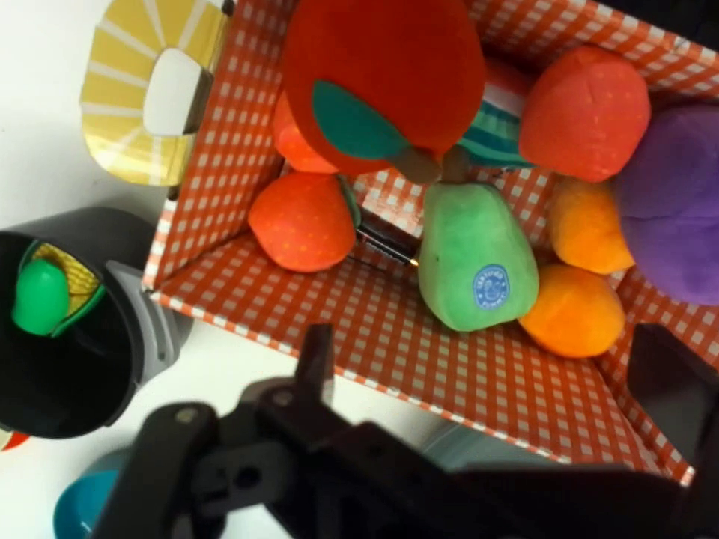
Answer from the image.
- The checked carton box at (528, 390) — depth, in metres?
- I'd estimate 0.280 m.
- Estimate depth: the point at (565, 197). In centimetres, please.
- Roughly 28.8 cm from the viewpoint.
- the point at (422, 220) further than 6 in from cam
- yes
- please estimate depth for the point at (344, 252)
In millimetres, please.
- Depth: 290 mm.
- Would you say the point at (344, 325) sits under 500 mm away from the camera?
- yes
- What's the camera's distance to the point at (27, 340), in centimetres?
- 33.5 cm from the camera.
